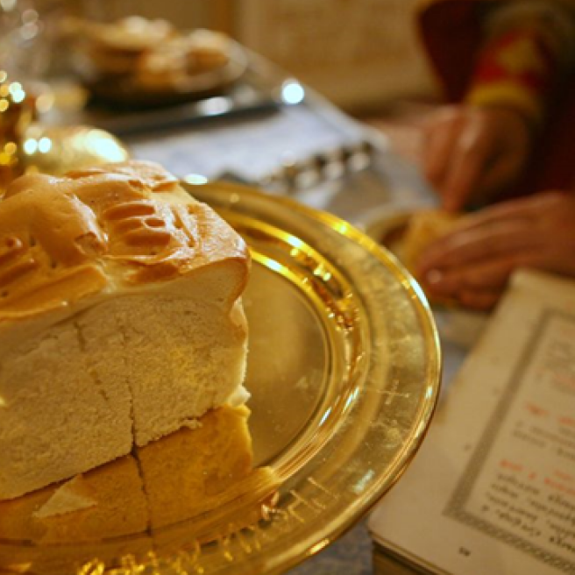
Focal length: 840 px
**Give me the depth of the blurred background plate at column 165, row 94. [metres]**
That's 0.750 metres.

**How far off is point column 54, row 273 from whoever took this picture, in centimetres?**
That's 31.2 centimetres.

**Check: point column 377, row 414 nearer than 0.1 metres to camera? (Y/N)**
N

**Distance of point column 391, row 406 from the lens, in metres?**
It's about 0.329 metres away.

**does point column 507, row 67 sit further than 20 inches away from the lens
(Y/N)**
Y

